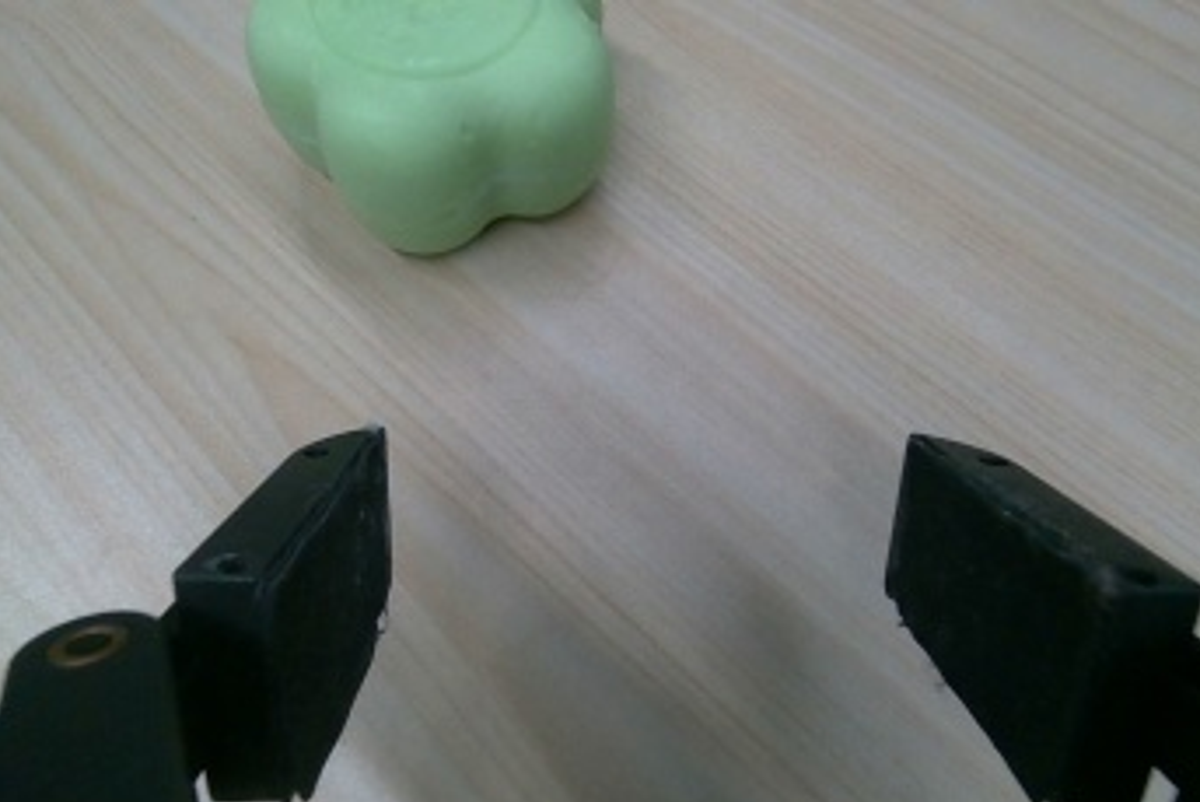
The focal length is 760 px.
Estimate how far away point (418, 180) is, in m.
0.124
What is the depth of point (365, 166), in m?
0.122
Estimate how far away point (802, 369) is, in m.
0.142
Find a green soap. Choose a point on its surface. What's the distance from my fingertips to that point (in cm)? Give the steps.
Where the fingertips would meet: at (625, 464), depth ≈ 11.2 cm
Green soap: at (435, 96), depth ≈ 12.0 cm
Forward = object depth - fingertip depth = 12.0 - 11.2 = 0.8 cm
Right of the fingertips ≈ -2.9 cm
Down from the fingertips ≈ -5.8 cm
Total distance = sqrt(forward^2 + right^2 + down^2) = sqrt(0.8^2 + (-2.9)^2 + (-5.8)^2) = 6.5 cm
